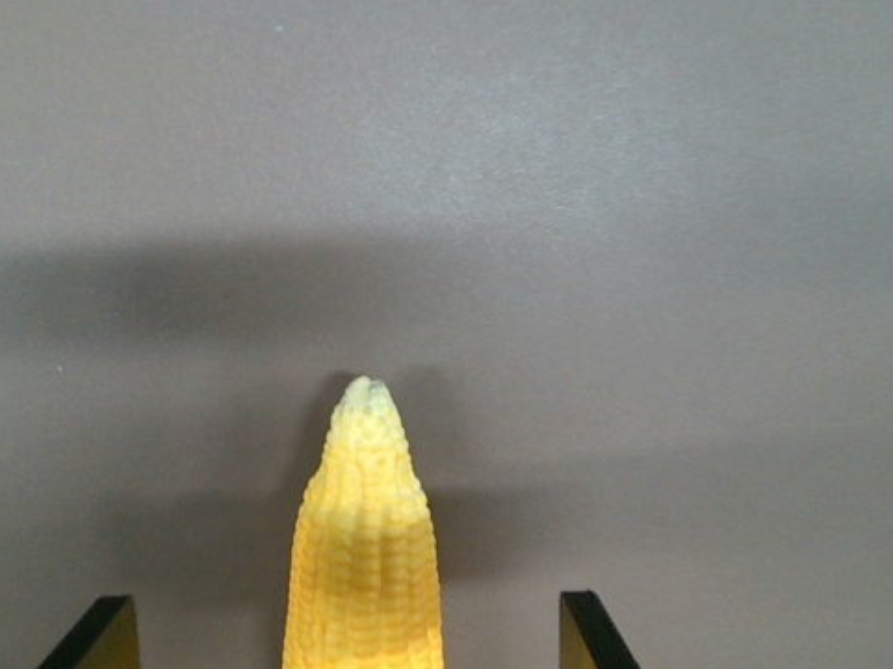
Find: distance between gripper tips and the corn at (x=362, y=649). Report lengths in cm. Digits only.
2.2
